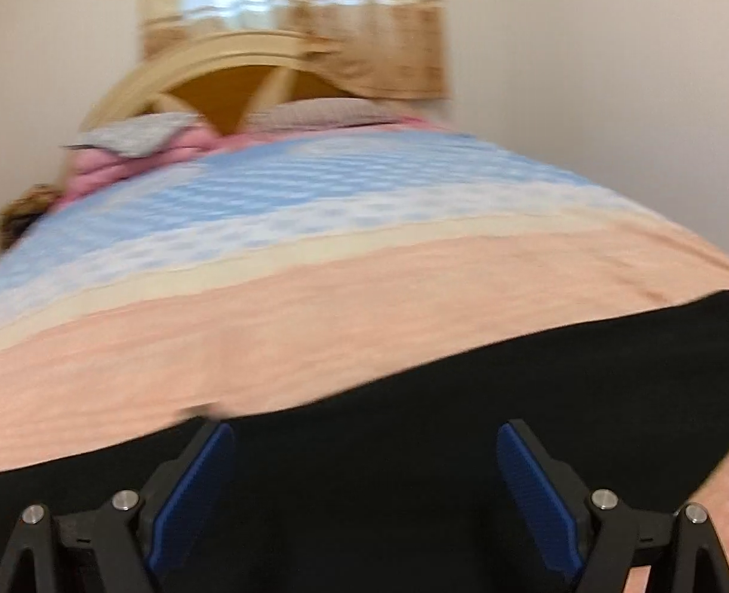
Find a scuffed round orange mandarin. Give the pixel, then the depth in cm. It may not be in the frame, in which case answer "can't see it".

can't see it

Please tell me the depth of the wooden headboard at (x=230, y=90) as seen from the camera. (in cm)
It may not be in the frame, in which case answer "can't see it".

The camera is 141.6 cm from the wooden headboard at (x=230, y=90).

